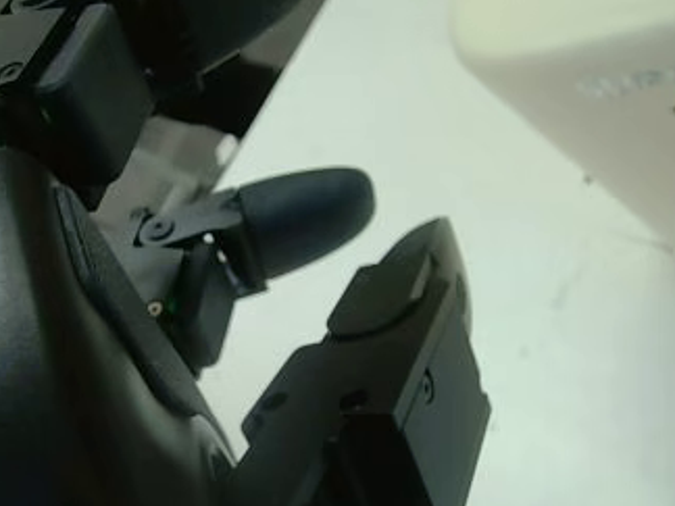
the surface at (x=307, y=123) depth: 544 millimeters
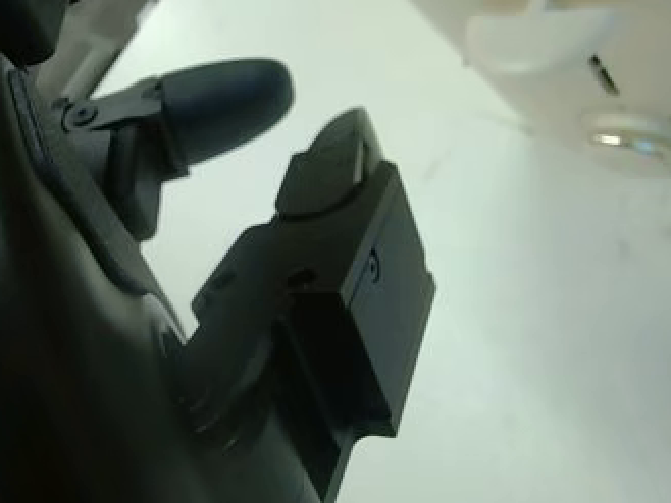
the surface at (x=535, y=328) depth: 276 millimeters
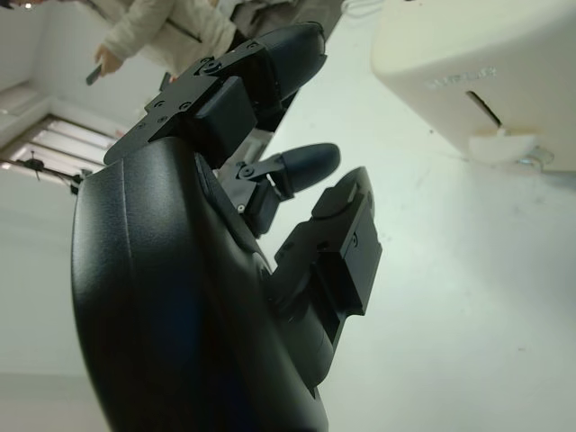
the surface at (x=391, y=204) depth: 320 millimeters
